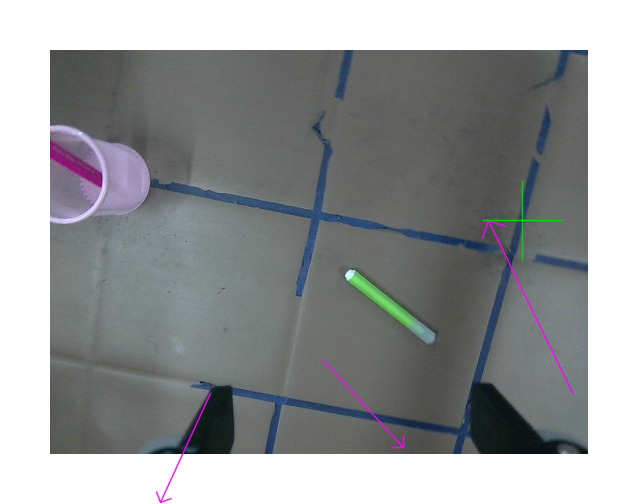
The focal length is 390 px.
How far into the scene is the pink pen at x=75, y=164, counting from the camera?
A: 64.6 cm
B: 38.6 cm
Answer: B
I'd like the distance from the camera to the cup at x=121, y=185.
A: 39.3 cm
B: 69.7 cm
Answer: A
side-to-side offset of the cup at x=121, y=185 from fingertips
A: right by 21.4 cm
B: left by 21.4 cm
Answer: B
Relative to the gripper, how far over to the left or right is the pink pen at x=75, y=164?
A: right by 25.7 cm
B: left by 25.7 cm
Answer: B
